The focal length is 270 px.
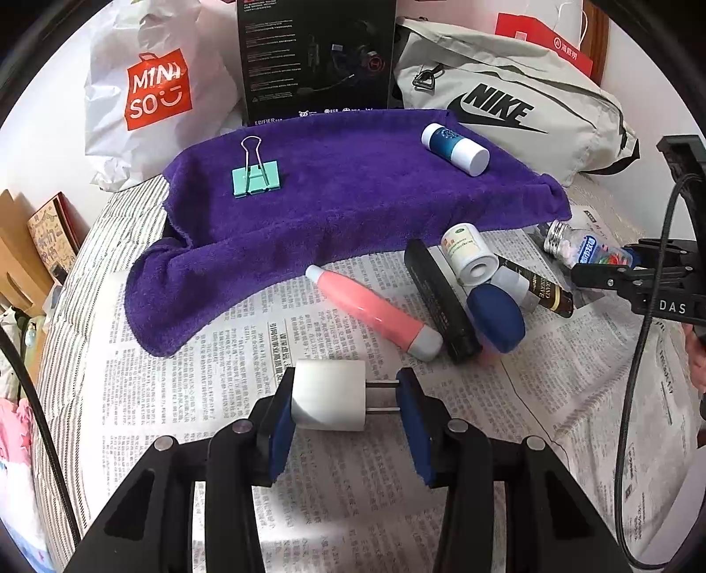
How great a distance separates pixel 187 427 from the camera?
0.362 feet

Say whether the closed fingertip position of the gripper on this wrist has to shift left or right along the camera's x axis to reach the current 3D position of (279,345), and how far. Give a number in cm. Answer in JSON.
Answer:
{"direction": "left", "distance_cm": 3.7}

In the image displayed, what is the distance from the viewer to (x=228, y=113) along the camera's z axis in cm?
27.1

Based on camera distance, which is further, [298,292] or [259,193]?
[259,193]

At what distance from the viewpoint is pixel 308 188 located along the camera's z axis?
0.212 meters

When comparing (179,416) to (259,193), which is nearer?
(179,416)

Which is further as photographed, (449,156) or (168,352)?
(449,156)

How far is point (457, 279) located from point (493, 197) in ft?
0.253

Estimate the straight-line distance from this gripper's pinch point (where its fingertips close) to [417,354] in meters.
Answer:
0.036

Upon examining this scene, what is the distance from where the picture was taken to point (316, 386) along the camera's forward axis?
0.100 meters

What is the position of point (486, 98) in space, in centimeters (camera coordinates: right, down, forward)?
(18.4, -27.8, 24.8)

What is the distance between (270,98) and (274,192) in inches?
8.05

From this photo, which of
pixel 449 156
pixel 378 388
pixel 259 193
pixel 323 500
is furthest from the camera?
pixel 449 156

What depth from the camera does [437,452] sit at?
2.68 inches

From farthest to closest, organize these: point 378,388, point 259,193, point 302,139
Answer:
point 302,139 → point 259,193 → point 378,388

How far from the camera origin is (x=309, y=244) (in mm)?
148

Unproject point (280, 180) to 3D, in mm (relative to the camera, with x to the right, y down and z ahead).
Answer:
(-62, -113, 221)

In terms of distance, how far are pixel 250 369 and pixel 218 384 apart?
0.020 metres

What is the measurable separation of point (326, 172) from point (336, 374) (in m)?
0.198

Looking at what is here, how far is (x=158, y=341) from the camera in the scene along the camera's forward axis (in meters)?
0.125

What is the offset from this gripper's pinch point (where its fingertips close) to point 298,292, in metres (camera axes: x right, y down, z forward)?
(-0.030, -0.043, 0.029)

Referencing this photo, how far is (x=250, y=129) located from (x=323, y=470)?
0.315 meters

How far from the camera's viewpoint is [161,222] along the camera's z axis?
0.206 meters

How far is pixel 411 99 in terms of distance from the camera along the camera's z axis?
313 mm

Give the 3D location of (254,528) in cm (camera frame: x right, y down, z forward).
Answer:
(-2.3, 5.3, 4.5)

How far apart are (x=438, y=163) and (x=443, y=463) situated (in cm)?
28.1

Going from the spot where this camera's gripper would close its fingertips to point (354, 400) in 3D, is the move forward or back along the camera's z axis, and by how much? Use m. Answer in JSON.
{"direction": "back", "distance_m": 0.033}
